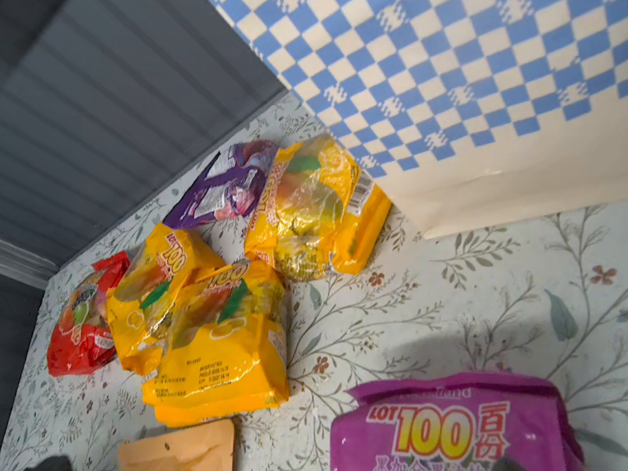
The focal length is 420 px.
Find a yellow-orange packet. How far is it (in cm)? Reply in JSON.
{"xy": [223, 376], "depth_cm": 36.2}
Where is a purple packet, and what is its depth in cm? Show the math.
Pixel: (223, 191)
Edge pixels: (199, 225), (268, 141)
Apparent size = sqrt((268 - 199)**2 + (225 - 141)**2) = 109 px
Real size ~ 13.4 cm
Distance = focal length * real size / apparent size = 420 * 13.4 / 109 = 51.6 cm
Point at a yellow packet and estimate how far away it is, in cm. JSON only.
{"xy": [178, 469], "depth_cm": 42.0}
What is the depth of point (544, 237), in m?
0.31
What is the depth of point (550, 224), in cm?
30.8
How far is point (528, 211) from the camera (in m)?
0.31
